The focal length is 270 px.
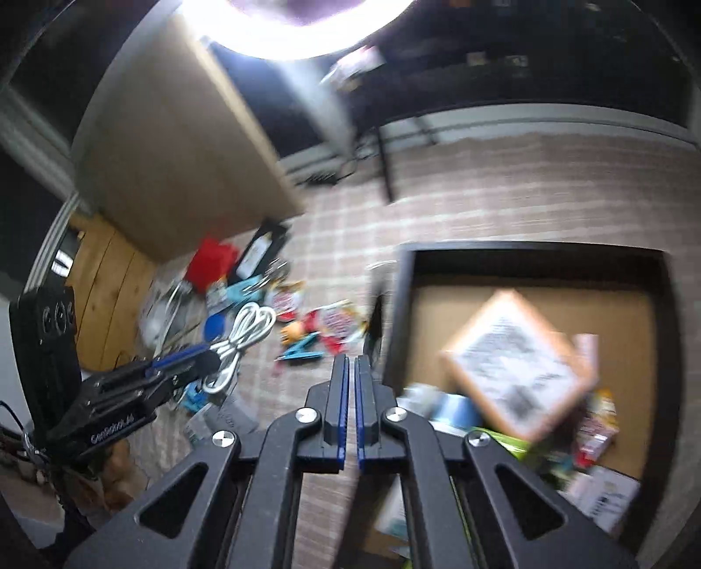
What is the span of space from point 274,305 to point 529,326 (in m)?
0.308

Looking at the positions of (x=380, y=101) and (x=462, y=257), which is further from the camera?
(x=380, y=101)

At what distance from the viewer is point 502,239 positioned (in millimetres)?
268

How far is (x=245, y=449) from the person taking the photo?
0.064 m

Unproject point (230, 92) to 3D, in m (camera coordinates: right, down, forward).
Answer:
(-0.163, -0.271, 0.262)

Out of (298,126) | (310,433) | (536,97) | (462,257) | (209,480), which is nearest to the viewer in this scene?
(209,480)

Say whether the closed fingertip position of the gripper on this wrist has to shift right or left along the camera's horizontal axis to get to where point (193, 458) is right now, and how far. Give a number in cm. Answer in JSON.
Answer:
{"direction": "left", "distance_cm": 4.2}

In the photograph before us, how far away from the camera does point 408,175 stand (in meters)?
0.362

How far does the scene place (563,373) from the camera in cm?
14.8

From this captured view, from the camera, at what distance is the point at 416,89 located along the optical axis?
0.326 meters

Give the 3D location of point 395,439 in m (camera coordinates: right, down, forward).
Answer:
(0.013, 0.043, 0.071)

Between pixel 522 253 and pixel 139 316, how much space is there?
2.493ft

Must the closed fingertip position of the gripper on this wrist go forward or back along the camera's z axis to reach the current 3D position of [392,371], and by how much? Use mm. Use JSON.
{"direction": "forward", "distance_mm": 96}

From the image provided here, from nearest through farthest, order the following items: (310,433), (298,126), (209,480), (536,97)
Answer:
(209,480) → (310,433) → (536,97) → (298,126)

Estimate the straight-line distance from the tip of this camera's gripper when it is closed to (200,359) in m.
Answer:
0.111

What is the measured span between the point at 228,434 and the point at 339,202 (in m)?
0.379

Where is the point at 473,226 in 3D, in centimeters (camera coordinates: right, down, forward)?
(14.4, -7.9, 29.0)

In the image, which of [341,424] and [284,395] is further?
[284,395]

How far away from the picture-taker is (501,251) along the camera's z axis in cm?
22.3

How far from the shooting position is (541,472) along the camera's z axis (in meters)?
0.149

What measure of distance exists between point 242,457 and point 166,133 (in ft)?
1.523

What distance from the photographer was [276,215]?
0.432m

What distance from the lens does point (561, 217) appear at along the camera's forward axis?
0.241 metres

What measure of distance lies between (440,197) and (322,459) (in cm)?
33.7

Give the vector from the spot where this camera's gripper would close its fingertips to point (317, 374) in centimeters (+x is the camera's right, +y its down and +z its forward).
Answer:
(-4.0, 5.7, 17.2)

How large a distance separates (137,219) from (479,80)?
0.751 m

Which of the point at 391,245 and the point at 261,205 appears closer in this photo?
the point at 391,245
